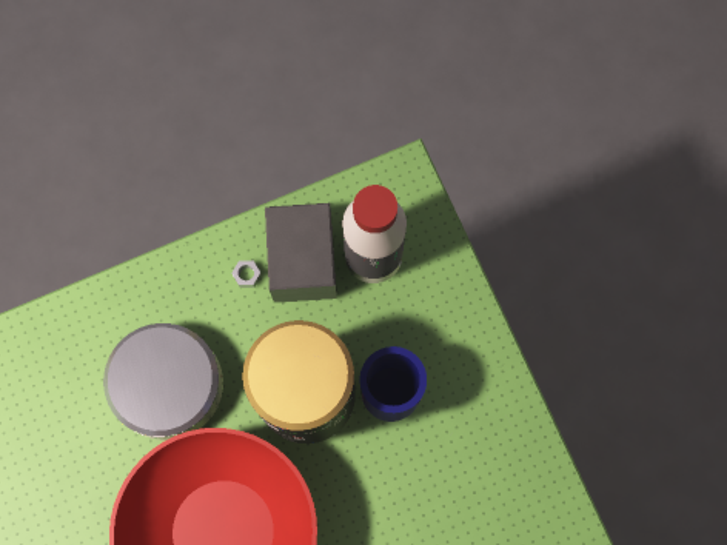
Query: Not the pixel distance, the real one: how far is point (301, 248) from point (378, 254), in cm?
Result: 7.0
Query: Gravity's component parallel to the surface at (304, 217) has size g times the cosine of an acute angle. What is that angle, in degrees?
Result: 90
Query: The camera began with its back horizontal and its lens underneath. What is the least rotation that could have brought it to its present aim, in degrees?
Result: 14
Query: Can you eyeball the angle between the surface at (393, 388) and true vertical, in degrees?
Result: 90
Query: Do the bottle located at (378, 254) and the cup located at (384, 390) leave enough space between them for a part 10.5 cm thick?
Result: nope
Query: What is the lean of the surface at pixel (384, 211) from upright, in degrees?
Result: 89
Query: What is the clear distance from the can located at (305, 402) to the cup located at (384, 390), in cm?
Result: 0.4
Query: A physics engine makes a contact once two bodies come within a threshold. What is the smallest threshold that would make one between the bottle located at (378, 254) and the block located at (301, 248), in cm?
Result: 0.8
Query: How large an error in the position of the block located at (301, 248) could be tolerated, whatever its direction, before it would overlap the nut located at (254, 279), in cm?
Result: 0.9
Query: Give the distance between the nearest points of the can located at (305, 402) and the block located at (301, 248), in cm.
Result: 3.7
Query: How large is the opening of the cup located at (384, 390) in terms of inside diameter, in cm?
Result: 3.7
